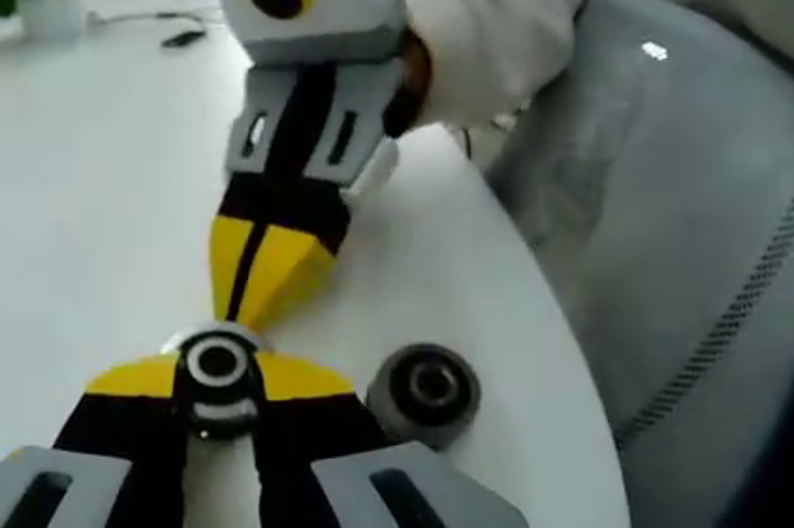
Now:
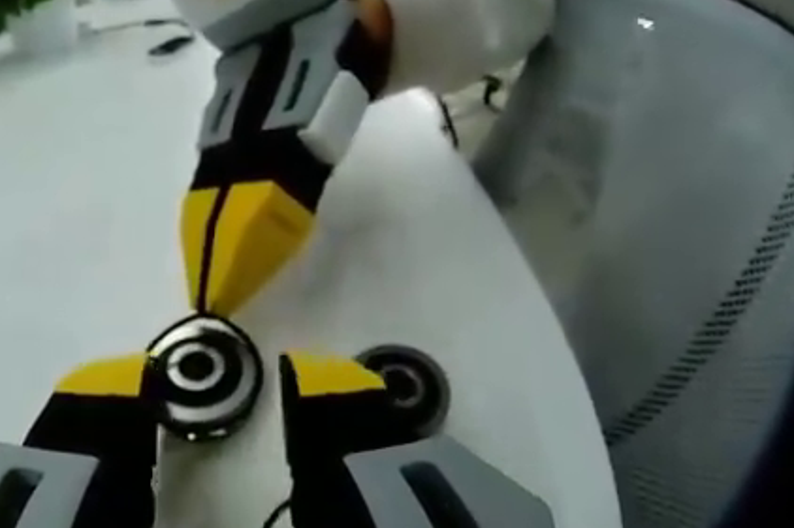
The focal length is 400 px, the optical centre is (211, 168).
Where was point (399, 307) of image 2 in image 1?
[423, 309]
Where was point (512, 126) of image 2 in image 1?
[527, 140]
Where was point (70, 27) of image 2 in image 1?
[80, 14]
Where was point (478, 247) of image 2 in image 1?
[495, 254]
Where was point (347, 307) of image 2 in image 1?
[373, 307]
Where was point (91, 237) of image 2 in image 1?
[108, 225]
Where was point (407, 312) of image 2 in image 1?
[430, 315]
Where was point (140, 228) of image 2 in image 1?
[160, 218]
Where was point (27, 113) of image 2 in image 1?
[37, 97]
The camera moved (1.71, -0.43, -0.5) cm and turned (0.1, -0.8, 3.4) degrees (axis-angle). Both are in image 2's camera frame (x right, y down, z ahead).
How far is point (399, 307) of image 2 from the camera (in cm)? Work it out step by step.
Same point in image 1: (423, 309)
Lens distortion: too large to triangulate
Depth by eye: about 16.1 cm
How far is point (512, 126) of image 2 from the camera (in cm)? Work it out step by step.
Same point in image 1: (527, 140)
Lens distortion: too large to triangulate
Depth by eye: about 23.6 cm
